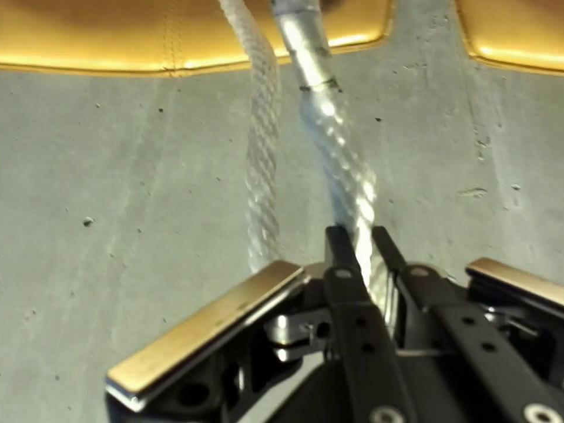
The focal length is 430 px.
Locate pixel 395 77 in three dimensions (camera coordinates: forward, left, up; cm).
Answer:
(47.4, -12.4, 14.7)

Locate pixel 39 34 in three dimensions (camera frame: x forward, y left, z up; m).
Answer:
(0.350, 0.196, 0.143)

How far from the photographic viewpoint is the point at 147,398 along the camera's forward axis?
0.082m

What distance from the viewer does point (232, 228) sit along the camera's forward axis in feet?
1.334

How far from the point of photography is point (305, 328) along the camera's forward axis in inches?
4.79

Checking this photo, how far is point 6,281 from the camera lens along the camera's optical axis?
1.292ft

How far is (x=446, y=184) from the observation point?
0.414m

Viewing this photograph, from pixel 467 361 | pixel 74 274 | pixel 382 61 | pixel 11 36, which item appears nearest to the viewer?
pixel 467 361

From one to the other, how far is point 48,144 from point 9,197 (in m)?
0.068

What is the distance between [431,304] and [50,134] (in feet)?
1.546

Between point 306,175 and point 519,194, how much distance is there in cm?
20.1

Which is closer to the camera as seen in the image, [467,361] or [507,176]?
[467,361]

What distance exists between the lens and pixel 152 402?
84mm

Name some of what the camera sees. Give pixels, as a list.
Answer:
- rope (262, 141)

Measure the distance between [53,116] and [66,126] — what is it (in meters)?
0.023

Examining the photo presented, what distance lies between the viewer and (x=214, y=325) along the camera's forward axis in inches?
4.03

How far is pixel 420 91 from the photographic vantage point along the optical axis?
46.4 centimetres

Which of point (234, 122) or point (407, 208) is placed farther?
point (234, 122)
